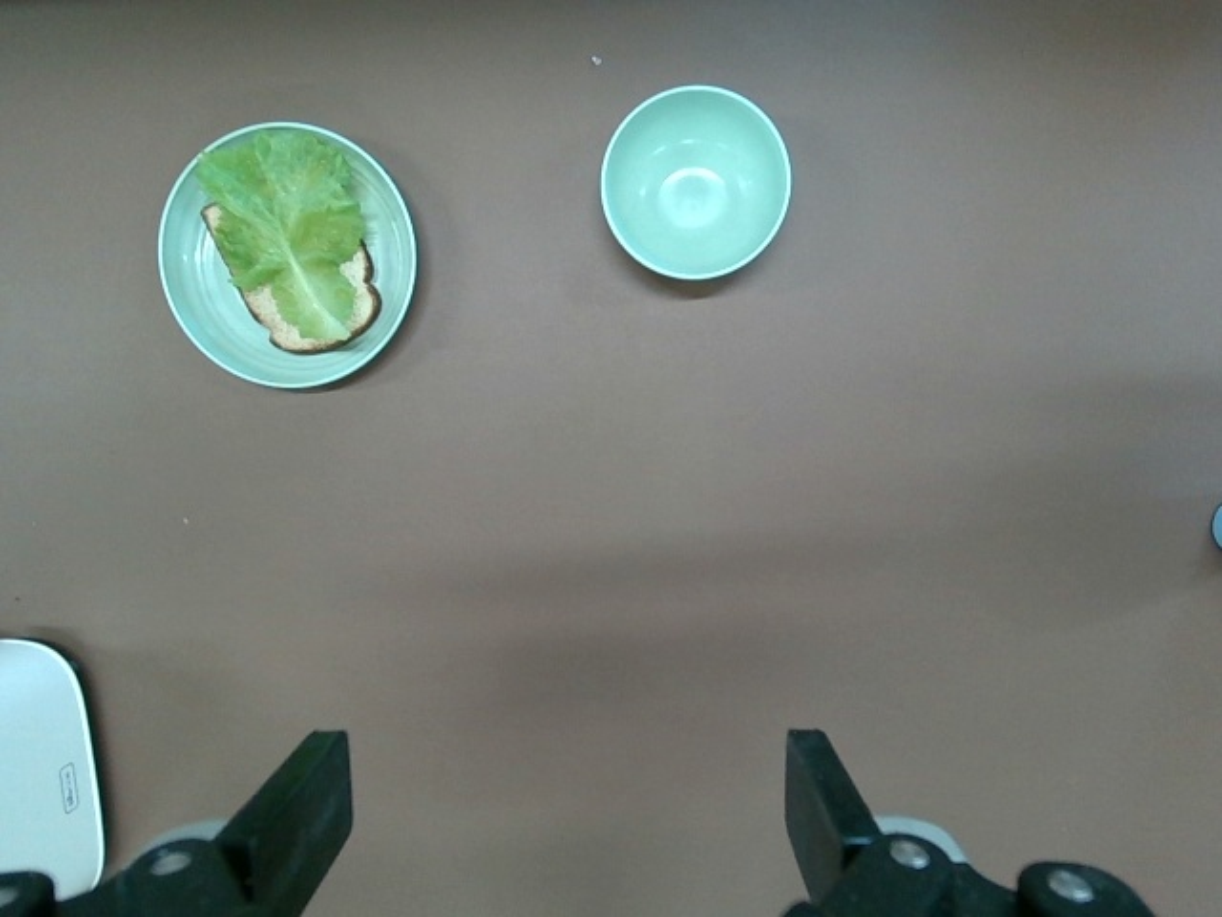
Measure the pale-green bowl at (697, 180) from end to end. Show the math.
Physical size ≈ 13.5 cm
Edge pixels: (696, 86), (696, 279)
Apparent size = 279 - 86 = 193 px
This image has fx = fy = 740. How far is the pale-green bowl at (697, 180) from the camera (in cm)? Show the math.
Distance = focal length × physical size / apparent size = 740 × 13.5 / 193 = 51.8 cm
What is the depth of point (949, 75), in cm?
56.2
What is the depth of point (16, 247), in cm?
58.9
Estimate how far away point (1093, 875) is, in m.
0.095
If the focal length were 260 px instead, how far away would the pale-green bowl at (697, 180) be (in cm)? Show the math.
Distance = focal length × physical size / apparent size = 260 × 13.5 / 193 = 18.2 cm
